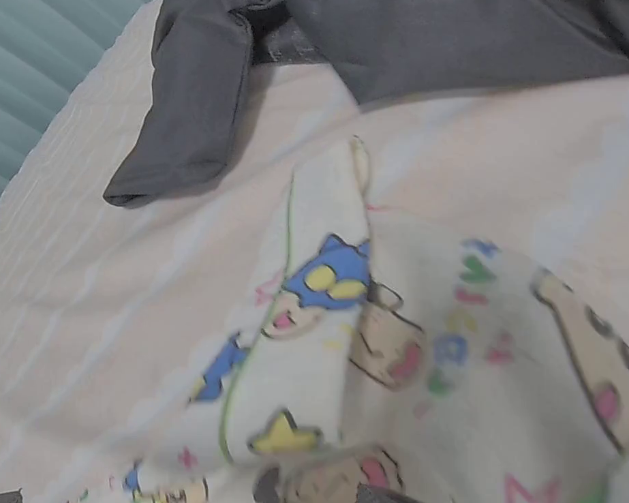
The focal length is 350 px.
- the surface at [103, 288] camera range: 0.24 m.
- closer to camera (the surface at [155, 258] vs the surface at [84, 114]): The surface at [155, 258].
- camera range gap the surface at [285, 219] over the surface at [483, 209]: 0.04 m.
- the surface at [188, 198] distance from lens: 0.24 m.
